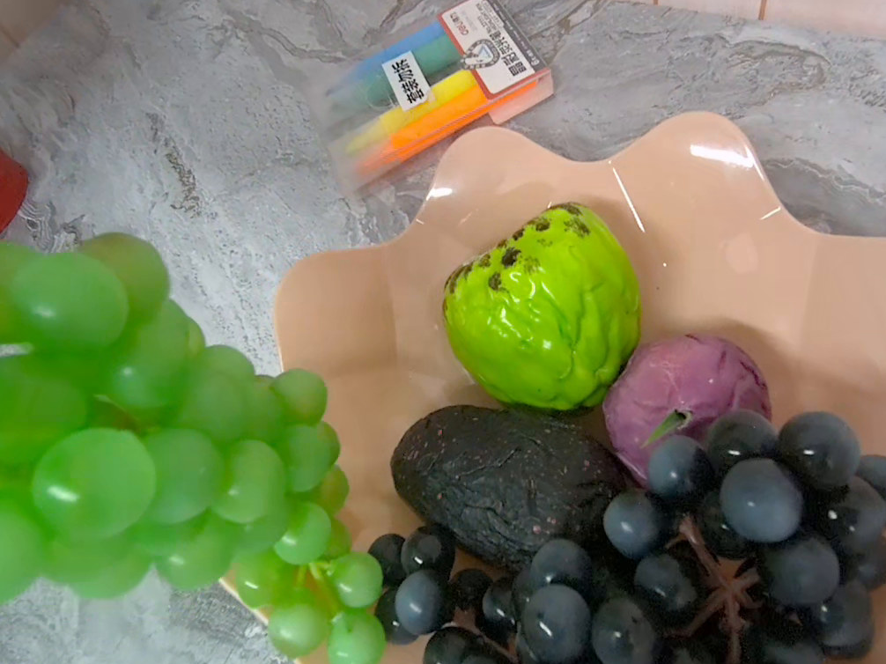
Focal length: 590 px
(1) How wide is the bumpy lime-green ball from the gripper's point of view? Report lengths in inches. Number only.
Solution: 2.7
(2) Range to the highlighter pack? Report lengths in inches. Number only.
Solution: 13.9
